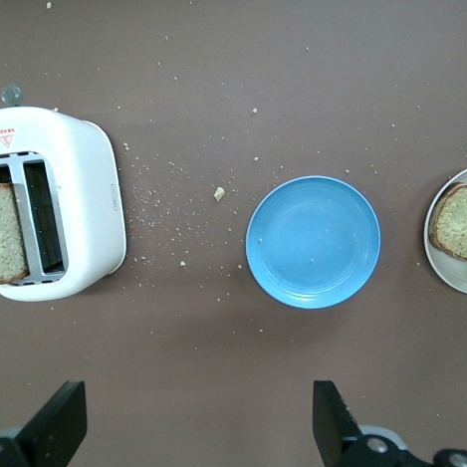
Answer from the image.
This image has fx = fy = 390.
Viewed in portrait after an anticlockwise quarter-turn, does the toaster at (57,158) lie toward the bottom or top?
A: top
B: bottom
B: bottom
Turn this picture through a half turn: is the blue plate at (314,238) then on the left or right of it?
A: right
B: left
B: left
